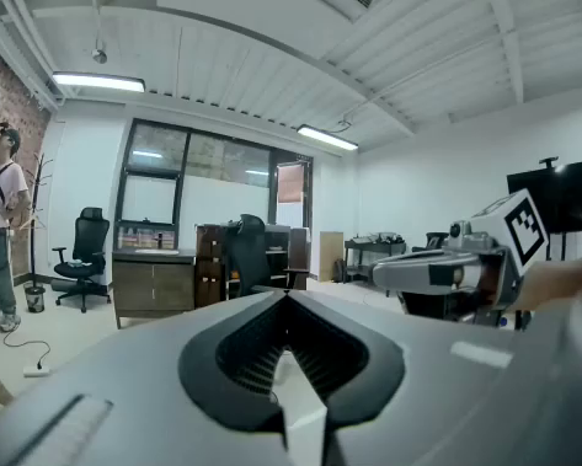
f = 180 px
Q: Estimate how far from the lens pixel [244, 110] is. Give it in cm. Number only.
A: 257.6
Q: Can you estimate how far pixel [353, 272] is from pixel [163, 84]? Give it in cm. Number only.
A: 460.4
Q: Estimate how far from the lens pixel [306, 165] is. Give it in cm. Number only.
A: 394.5
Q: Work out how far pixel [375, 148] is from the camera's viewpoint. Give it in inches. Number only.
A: 132.4
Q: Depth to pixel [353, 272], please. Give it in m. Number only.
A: 3.692
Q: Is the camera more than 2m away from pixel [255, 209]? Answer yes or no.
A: yes
